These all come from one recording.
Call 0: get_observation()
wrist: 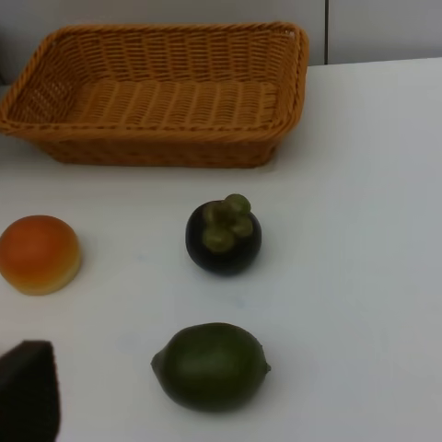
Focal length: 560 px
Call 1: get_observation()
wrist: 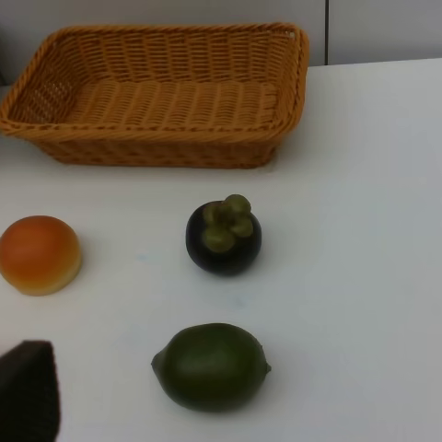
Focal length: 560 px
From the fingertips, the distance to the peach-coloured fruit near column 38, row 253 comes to 37 centimetres.
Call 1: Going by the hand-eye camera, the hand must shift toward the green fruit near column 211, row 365 down.
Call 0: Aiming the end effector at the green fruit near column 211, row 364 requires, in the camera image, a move down.
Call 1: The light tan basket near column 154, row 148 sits 44 centimetres from the gripper's fingertips.
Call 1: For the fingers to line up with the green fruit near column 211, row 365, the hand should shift 2 centimetres left.
